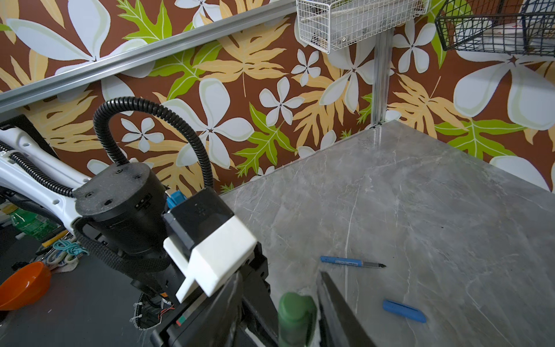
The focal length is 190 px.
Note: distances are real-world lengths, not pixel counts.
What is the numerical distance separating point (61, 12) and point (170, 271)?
531 mm

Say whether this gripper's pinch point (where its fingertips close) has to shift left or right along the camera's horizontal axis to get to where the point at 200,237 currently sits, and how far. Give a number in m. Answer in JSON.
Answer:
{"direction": "left", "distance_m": 0.040}

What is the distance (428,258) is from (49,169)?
23.78 inches

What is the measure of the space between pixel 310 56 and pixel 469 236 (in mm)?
556

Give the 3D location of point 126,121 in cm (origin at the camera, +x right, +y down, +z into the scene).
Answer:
(-39.1, -12.3, 50.4)

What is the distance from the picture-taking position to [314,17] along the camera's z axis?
442 mm

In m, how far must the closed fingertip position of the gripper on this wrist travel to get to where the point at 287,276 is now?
0.350

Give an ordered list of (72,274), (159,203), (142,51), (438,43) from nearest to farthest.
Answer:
(159,203)
(142,51)
(438,43)
(72,274)

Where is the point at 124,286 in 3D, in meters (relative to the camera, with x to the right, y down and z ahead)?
(-0.381, 0.266, 0.486)

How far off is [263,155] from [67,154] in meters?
0.527

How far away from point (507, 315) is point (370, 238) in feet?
0.663

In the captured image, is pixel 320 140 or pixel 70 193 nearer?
pixel 70 193

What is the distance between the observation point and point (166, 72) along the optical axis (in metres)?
0.480

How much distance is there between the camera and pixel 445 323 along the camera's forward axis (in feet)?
0.973

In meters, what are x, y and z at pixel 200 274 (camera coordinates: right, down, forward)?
(-0.041, 0.051, 0.104)

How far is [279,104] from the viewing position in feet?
2.048

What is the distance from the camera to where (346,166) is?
1.973 feet

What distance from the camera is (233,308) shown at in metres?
0.078

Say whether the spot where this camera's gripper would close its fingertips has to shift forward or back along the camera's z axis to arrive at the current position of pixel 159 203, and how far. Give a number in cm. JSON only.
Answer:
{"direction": "forward", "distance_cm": 7.6}

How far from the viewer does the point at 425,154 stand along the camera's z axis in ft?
1.819

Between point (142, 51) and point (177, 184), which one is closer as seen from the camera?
point (142, 51)

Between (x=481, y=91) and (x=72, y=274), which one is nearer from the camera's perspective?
(x=481, y=91)

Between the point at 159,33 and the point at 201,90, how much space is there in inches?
5.39

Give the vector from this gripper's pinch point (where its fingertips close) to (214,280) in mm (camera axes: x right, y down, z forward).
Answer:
(-31, 0, 4)

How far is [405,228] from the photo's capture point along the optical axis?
1.364 feet

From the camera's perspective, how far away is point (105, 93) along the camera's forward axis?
461mm

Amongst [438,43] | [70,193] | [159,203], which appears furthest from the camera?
[438,43]
